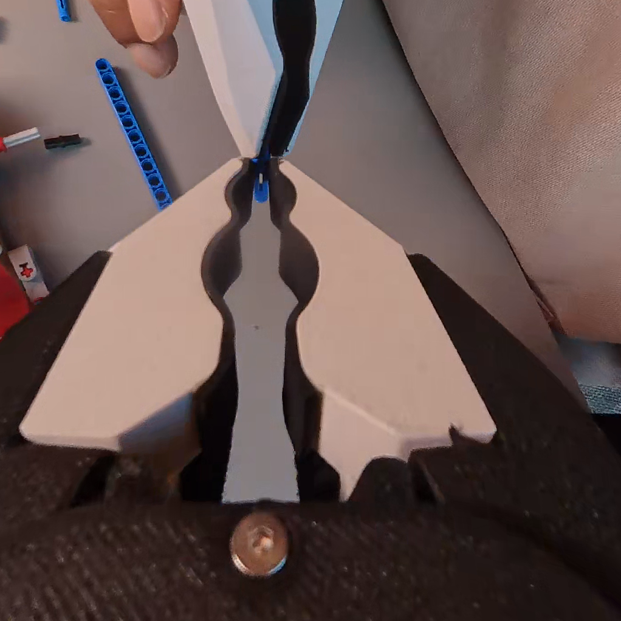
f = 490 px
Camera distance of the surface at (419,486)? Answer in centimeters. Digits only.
6.8
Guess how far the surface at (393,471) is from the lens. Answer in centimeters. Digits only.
6.6
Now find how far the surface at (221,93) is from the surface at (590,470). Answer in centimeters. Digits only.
10.8
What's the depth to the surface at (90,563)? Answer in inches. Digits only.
2.1
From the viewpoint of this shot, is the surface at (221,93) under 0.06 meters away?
no
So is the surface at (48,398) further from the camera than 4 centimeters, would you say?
yes
